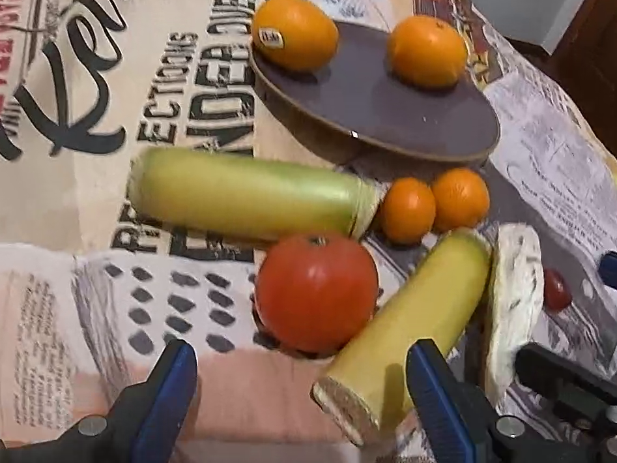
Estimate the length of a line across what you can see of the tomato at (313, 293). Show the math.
Physical size ≈ 4.8 cm
Opposite edges: (255, 293), (377, 293)
Size in the image = 377 - 255 = 122 px
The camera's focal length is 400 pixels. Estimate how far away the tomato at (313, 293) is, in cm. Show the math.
Depth = focal length · physical size / size in the image = 400 · 4.8 / 122 = 15.7 cm
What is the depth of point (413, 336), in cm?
14.9
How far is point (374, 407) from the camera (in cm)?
12.9
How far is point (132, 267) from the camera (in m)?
0.17
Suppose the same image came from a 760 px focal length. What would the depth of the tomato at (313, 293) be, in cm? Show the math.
Depth = focal length · physical size / size in the image = 760 · 4.8 / 122 = 29.9 cm
